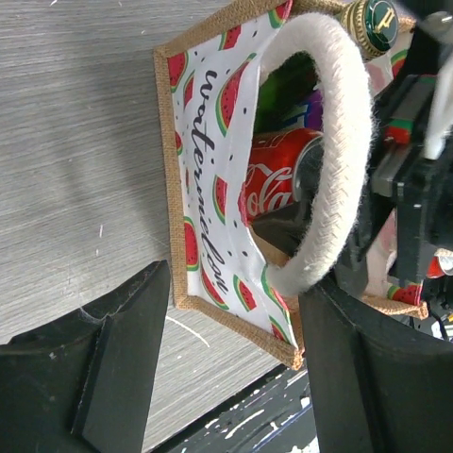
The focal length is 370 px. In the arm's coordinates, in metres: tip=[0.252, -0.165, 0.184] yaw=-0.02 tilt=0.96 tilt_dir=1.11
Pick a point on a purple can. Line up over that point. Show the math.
Purple can: pixel (306, 115)
Spot straight below the gripper: (118, 238)
Offset right in the picture ≈ 0.098 m
Offset up in the picture ≈ 0.090 m
Picture right, in the arm's axes = (cos(yaw), sin(yaw)) = (cos(-0.02), sin(-0.02)) = (1.000, -0.020)
Picture up, in the arm's axes = (-sin(yaw), cos(yaw)) = (0.020, 1.000)
Move = offset right · picture right + offset up · picture up = 0.098 · (1.000, -0.020) + 0.090 · (0.020, 1.000) = (0.100, 0.088) m
Goal = tip + move = (0.252, -0.165) + (0.100, 0.088) = (0.352, -0.077) m
Length of the move = √(0.100² + 0.088²) = 0.133 m
Lined up to begin with (within 0.02 m)? 0.133 ≥ 0.02, so no
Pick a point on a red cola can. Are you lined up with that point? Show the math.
Red cola can: pixel (285, 164)
Spot straight below the gripper: (118, 238)
Offset right in the picture ≈ 0.055 m
Offset up in the picture ≈ 0.050 m
Picture right, in the arm's axes = (cos(yaw), sin(yaw)) = (cos(-0.02), sin(-0.02)) = (1.000, -0.020)
Picture up, in the arm's axes = (-sin(yaw), cos(yaw)) = (0.020, 1.000)
Move = offset right · picture right + offset up · picture up = 0.055 · (1.000, -0.020) + 0.050 · (0.020, 1.000) = (0.056, 0.049) m
Goal = tip + move = (0.252, -0.165) + (0.056, 0.049) = (0.308, -0.116) m
Length of the move = √(0.056² + 0.049²) = 0.074 m
Lined up (within 0.02 m)? 0.074 ≥ 0.02, so no
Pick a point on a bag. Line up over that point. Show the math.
Bag: pixel (232, 277)
Spot straight below the gripper: (118, 238)
Offset right in the picture ≈ 0.041 m
Offset up in the picture ≈ -0.017 m
Picture right, in the arm's axes = (cos(yaw), sin(yaw)) = (cos(-0.02), sin(-0.02)) = (1.000, -0.020)
Picture up, in the arm's axes = (-sin(yaw), cos(yaw)) = (0.020, 1.000)
Move = offset right · picture right + offset up · picture up = 0.041 · (1.000, -0.020) + (-0.017) · (0.020, 1.000) = (0.041, -0.018) m
Goal = tip + move = (0.252, -0.165) + (0.041, -0.018) = (0.293, -0.183) m
Length of the move = √(0.041² + (-0.018)²) = 0.045 m
Lined up to begin with (within 0.02 m)? 0.045 ≥ 0.02, so no
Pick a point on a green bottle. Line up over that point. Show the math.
Green bottle: pixel (371, 23)
Spot straight below the gripper: (118, 238)
Offset right in the picture ≈ 0.063 m
Offset up in the picture ≈ 0.109 m
Picture right, in the arm's axes = (cos(yaw), sin(yaw)) = (cos(-0.02), sin(-0.02)) = (1.000, -0.020)
Picture up, in the arm's axes = (-sin(yaw), cos(yaw)) = (0.020, 1.000)
Move = offset right · picture right + offset up · picture up = 0.063 · (1.000, -0.020) + 0.109 · (0.020, 1.000) = (0.065, 0.108) m
Goal = tip + move = (0.252, -0.165) + (0.065, 0.108) = (0.317, -0.057) m
Length of the move = √(0.065² + 0.108²) = 0.126 m
Lined up to begin with (within 0.02 m)? 0.126 ≥ 0.02, so no
